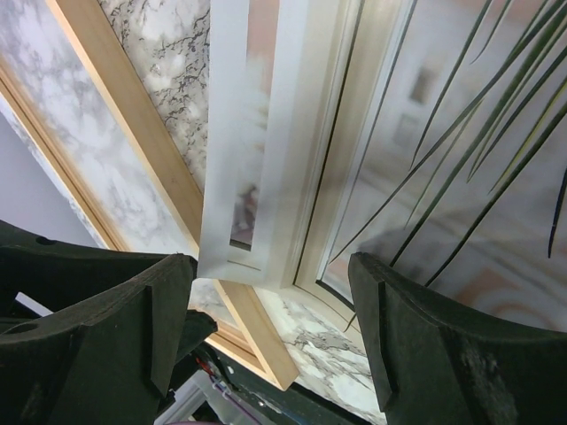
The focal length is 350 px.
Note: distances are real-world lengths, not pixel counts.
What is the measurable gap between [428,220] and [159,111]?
16.7cm

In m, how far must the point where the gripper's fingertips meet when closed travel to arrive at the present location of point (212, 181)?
0.049

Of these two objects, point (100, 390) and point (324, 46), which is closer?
point (100, 390)

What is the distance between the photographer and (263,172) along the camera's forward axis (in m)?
0.154

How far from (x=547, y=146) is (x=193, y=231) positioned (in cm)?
19.2

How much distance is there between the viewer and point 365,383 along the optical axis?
0.736 ft

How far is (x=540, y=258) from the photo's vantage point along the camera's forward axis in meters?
0.096

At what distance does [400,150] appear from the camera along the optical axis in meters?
0.109

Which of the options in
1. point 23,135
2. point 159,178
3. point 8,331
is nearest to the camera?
point 8,331

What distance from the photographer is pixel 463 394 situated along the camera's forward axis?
6.1 cm

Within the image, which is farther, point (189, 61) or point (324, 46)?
point (189, 61)

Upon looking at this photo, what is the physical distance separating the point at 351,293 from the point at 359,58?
9.8 centimetres

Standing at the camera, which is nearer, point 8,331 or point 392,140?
point 8,331

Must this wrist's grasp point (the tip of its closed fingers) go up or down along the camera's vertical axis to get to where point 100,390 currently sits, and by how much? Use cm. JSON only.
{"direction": "down", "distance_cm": 2.0}

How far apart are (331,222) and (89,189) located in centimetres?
42.8

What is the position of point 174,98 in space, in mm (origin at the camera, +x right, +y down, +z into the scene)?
(-60, -63, 187)

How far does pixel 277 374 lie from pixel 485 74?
0.264m

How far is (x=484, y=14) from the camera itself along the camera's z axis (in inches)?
3.03

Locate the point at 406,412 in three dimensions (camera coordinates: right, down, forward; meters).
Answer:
(0.031, 0.051, 0.088)

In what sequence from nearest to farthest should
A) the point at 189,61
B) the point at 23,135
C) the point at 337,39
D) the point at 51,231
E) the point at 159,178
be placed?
1. the point at 337,39
2. the point at 189,61
3. the point at 159,178
4. the point at 23,135
5. the point at 51,231

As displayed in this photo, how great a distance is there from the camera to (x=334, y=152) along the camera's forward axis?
0.127m

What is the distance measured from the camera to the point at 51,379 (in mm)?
61

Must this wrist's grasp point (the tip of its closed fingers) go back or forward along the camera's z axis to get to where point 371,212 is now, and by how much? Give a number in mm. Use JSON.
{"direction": "back", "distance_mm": 19}

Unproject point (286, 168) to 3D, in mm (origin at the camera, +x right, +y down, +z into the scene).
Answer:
(0, -19, 146)

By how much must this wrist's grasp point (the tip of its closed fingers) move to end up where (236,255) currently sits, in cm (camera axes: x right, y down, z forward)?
(-2.0, 0.3, 4.0)

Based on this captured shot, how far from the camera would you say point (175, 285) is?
12.8 cm

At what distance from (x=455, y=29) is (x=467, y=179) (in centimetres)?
3.9
